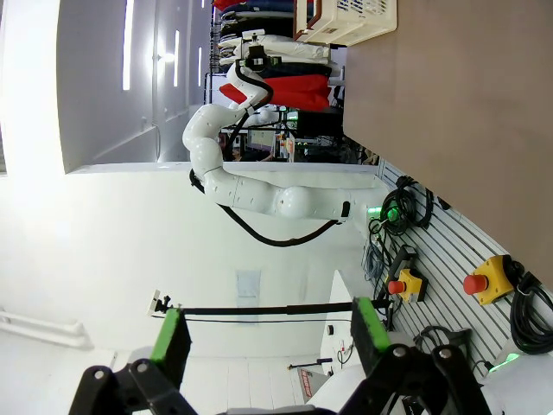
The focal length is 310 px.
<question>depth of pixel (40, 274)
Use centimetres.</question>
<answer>202 cm</answer>
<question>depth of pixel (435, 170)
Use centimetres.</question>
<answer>56 cm</answer>
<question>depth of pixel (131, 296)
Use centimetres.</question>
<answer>213 cm</answer>
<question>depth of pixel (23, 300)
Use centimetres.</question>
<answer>210 cm</answer>
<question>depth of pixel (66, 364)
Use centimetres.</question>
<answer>217 cm</answer>
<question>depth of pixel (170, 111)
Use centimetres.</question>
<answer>440 cm</answer>
